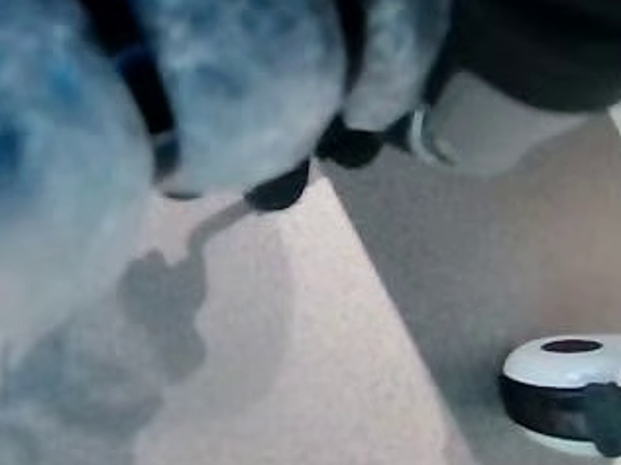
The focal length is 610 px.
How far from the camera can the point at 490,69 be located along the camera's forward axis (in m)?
0.132

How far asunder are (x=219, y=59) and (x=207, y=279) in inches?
12.01

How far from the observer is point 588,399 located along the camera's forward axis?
43.4cm

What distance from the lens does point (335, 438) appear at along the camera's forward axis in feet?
1.439

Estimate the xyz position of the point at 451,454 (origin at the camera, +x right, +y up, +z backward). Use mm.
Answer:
(106, -169, -491)

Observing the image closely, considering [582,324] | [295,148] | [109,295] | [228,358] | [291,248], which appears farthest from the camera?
[582,324]

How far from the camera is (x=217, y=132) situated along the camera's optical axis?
0.113 m

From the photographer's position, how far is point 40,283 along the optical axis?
0.112 metres

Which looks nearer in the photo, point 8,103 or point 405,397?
point 8,103

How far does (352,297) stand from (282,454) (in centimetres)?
12.1

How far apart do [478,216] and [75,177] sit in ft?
1.561

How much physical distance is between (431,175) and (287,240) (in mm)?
151

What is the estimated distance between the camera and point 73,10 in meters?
0.105

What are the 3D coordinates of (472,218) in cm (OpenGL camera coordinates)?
(13.7, 1.3, -53.9)

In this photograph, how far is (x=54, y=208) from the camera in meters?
0.105

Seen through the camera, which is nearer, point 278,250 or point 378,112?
point 378,112

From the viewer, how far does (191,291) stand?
0.398 meters

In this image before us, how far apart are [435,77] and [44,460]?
31.1 centimetres

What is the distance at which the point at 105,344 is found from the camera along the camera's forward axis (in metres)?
0.364

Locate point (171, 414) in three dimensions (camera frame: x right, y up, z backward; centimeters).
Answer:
(-8.7, -11.3, -38.0)

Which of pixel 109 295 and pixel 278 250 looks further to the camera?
pixel 278 250

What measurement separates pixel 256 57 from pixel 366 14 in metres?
0.032

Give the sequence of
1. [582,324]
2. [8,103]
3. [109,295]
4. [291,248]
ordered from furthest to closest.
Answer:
[582,324] > [291,248] > [109,295] > [8,103]
